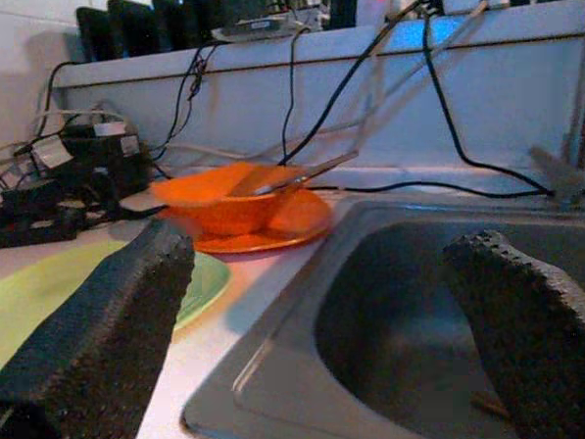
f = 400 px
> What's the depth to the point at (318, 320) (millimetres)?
304mm
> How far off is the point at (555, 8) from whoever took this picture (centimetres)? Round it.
43cm
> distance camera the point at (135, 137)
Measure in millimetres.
708mm
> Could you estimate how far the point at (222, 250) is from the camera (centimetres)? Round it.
41cm
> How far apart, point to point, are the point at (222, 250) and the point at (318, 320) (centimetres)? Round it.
15cm
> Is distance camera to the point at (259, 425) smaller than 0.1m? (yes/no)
no
